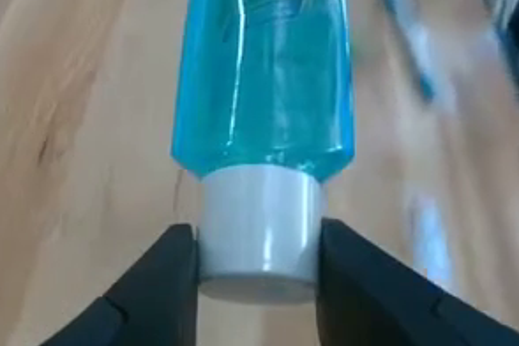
(1) For my lab report, what is the width of the white cap @ (262, 219) in cm?
Solution: Approx. 2 cm.
(2) What distance separates the teal bottle @ (265, 99) from the camera in cm?
Solution: Approx. 11 cm.
(3) What distance is the white cap @ (262, 219) from the camera at in cm?
Solution: Approx. 10 cm.
